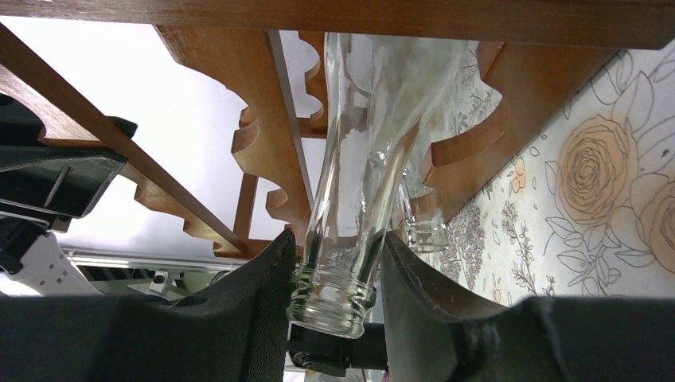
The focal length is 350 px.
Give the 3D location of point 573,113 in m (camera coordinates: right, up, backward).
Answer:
(0.091, 0.032, -0.134)

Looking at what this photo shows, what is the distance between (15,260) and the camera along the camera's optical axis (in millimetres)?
335

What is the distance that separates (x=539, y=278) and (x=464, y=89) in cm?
16.6

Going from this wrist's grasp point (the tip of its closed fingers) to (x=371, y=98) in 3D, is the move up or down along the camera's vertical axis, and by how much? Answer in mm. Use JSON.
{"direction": "up", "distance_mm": 54}

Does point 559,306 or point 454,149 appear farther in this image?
point 454,149

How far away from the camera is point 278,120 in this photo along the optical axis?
156 mm

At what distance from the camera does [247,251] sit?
1.581 feet

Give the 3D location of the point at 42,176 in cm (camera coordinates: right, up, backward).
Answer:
(-19.0, 1.2, -21.7)

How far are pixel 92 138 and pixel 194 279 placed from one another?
0.847 meters

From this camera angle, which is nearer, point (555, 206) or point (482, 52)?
point (482, 52)

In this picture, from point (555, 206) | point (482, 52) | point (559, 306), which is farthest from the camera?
point (555, 206)

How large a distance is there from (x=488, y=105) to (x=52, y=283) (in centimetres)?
47.4

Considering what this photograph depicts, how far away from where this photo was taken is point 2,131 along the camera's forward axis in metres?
0.205

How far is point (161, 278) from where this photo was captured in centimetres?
90.9

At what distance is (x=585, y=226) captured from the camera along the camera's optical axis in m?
0.123

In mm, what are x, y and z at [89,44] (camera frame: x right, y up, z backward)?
(-398, 238, -539)

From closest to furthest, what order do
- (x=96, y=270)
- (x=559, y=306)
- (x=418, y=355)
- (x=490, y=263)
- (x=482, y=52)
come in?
(x=559, y=306) → (x=418, y=355) → (x=482, y=52) → (x=490, y=263) → (x=96, y=270)

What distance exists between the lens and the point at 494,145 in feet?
0.518

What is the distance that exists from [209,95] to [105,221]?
1.577 ft

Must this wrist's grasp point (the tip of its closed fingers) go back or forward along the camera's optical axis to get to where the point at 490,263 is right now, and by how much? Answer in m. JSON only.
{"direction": "forward", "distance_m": 0.053}

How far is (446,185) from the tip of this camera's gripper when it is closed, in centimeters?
8.9

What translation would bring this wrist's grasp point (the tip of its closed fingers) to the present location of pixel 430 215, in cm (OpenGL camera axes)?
(6.4, 0.4, -9.2)

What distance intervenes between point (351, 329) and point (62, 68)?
2.281ft

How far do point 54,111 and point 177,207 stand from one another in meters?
0.146

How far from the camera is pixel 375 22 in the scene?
0.303 ft

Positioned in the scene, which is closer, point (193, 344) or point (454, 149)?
point (193, 344)

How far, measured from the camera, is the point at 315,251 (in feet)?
0.414
